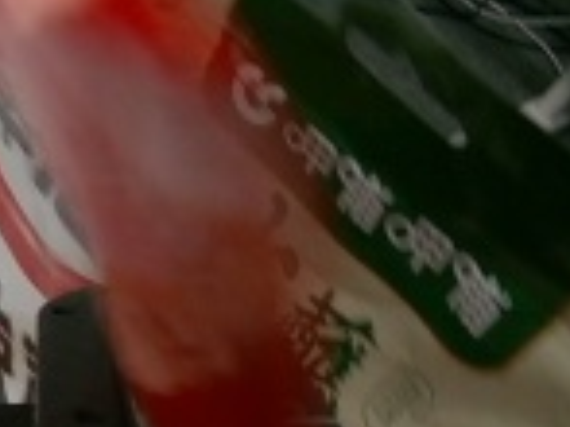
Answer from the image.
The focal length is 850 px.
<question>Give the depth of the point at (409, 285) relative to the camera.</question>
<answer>It's roughly 6.0 inches from the lens.</answer>
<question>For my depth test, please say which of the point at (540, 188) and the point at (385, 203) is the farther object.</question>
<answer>The farther one is the point at (385, 203).</answer>
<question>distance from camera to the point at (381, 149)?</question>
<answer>The camera is 5.7 inches from the point at (381, 149).</answer>
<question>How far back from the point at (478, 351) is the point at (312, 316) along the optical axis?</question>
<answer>Looks like 0.9 inches.</answer>
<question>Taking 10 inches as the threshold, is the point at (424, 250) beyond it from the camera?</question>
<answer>No</answer>
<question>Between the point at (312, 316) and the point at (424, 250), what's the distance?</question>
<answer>Looks like 1.2 inches.</answer>
